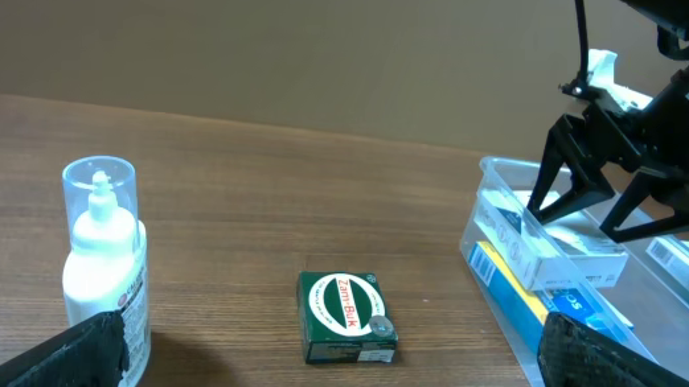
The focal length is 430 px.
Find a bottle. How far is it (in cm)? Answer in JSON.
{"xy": [106, 274], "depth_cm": 19.5}
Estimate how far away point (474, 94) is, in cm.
64.3
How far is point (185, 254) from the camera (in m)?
0.35
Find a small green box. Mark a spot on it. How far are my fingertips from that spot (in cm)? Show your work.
Where the fingertips would meet: pixel (332, 333), depth ≈ 9.5 cm
Small green box: pixel (344, 324), depth ≈ 29.2 cm
Ahead = object depth - fingertip depth = 29.2 - 9.5 = 19.7 cm
Right of the fingertips ≈ 0.6 cm
Down from the fingertips ≈ 6.3 cm
Distance = sqrt(ahead^2 + right^2 + down^2) = sqrt(19.7^2 + 0.6^2 + 6.3^2) = 20.7 cm
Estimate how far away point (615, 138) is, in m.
0.28
